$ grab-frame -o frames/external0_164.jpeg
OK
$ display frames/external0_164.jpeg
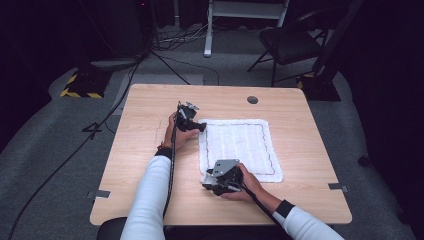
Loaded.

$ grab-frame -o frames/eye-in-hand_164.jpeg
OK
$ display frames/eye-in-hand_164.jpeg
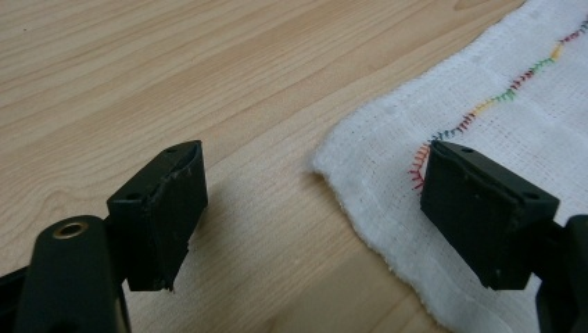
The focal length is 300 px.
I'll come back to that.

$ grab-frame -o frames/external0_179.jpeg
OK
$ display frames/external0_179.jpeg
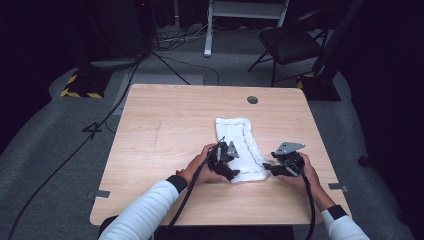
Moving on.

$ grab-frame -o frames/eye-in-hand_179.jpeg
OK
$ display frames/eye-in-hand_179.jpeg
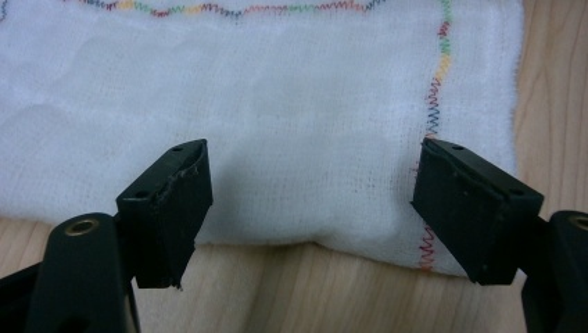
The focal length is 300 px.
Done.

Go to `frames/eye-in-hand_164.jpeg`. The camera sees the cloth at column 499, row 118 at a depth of 5 in.
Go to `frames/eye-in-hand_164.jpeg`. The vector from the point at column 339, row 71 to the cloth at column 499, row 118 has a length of 3 in.
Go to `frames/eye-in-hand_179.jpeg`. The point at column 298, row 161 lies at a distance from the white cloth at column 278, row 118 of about 1 in.
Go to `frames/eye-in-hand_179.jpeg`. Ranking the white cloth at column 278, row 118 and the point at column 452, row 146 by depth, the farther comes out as the white cloth at column 278, row 118.
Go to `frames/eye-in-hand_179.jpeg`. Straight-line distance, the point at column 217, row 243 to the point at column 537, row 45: 6 in.
